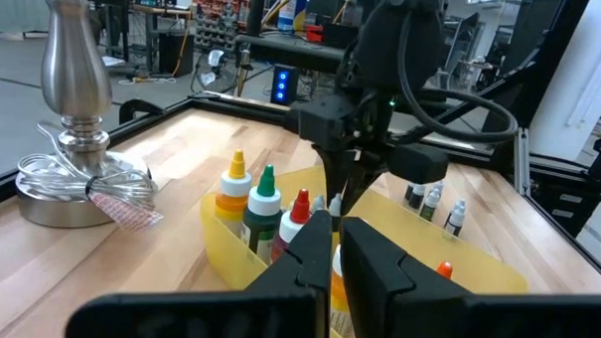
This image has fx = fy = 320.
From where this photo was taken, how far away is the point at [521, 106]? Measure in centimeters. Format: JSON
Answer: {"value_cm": 70.6}
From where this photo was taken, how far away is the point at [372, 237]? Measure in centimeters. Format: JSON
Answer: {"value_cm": 8.3}
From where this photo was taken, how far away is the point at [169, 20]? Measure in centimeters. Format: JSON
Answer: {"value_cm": 376.4}
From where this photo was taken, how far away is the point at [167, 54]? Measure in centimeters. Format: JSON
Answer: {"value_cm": 388.5}
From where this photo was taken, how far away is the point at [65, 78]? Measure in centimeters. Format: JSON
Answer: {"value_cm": 32.3}
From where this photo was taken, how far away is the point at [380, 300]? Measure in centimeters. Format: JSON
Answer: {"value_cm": 6.4}
